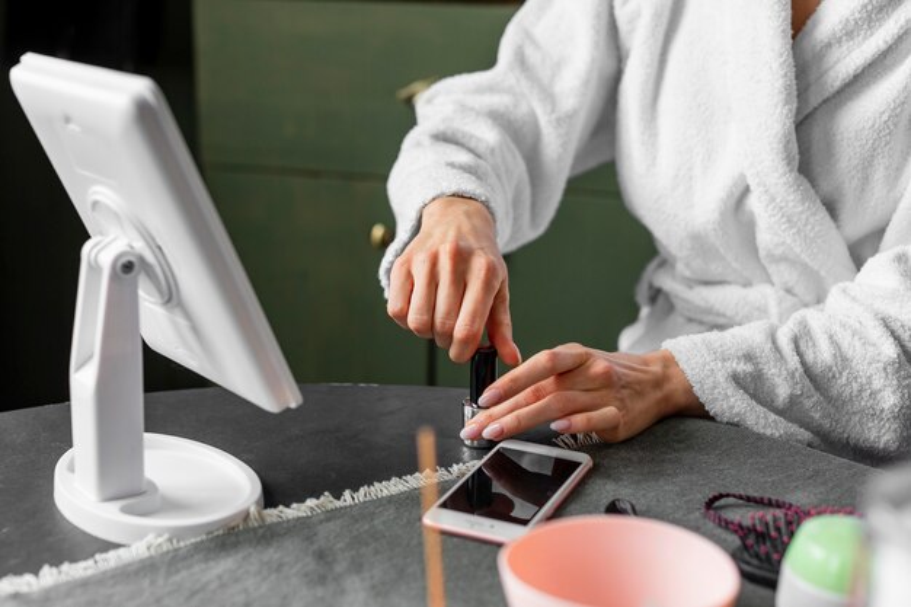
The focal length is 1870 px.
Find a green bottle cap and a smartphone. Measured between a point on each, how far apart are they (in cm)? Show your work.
Green bottle cap: pixel (825, 552), depth ≈ 107.7 cm
Smartphone: pixel (508, 491), depth ≈ 129.5 cm
Gap across the image ≈ 17.7 cm
Depth gap = 129.5 - 107.7 = 21.8 cm
Distance = √(gap across the image² + depth gap²) = √(17.7² + 21.8²) = 28.1 cm
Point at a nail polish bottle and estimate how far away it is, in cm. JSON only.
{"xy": [479, 387], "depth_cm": 140.8}
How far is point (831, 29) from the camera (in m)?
1.623
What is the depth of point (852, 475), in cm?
134.2
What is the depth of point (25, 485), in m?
1.317
